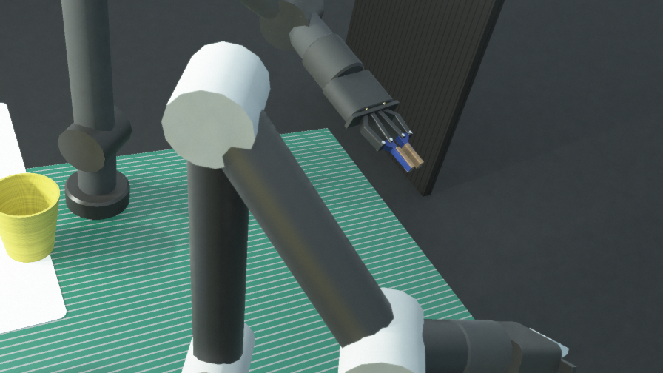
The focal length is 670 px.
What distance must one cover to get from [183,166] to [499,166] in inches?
66.91

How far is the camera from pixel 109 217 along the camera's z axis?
3.397 feet

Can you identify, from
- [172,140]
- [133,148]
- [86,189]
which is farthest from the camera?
[133,148]

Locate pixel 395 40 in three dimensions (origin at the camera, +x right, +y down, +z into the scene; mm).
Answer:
(225, -514, 2354)

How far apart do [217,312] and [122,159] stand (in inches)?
23.67

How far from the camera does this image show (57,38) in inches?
105.93

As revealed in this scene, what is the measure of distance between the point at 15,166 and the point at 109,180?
0.19 m

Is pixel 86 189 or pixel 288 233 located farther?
pixel 86 189

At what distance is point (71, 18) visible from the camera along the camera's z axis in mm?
843

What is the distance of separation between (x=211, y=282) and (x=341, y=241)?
15.4 cm

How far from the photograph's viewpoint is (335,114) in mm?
2664

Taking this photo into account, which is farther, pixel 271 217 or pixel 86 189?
pixel 86 189

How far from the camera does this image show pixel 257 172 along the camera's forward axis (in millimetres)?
499

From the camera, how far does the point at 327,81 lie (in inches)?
35.50

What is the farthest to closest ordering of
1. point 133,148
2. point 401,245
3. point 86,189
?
1. point 133,148
2. point 401,245
3. point 86,189

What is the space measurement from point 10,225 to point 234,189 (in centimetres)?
48.5

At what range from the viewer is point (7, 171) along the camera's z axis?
1.08 metres

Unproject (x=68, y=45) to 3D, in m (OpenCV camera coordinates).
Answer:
(-0.343, -0.184, 0.873)

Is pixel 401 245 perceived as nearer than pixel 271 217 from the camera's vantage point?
No

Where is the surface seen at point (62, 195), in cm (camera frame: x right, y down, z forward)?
(-42.7, 1.4, 106.1)

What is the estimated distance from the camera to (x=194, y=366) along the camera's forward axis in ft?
2.25

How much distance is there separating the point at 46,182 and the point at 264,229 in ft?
1.80

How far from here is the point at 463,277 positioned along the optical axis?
2.09 metres
